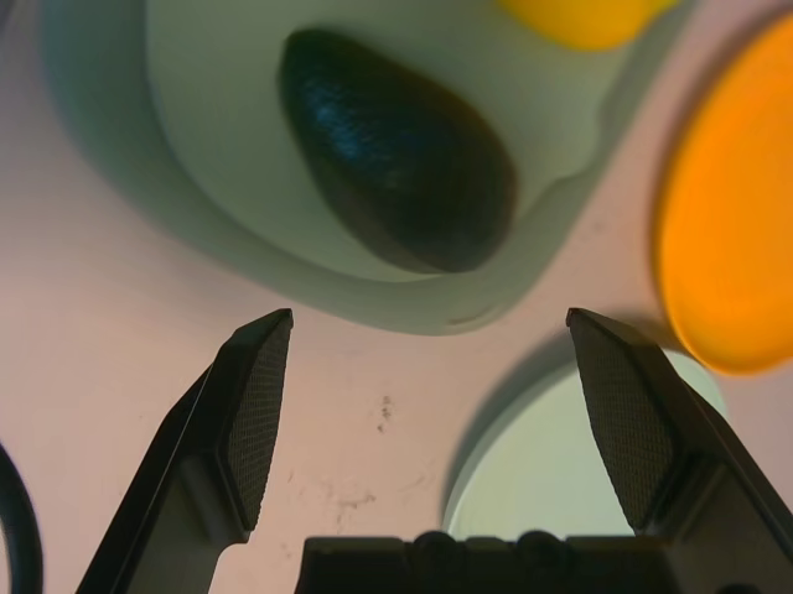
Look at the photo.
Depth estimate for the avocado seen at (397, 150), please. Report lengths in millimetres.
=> I'd estimate 182 mm.
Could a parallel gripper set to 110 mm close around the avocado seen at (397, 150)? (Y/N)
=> Y
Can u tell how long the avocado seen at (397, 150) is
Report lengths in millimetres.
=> 116 mm, roughly.
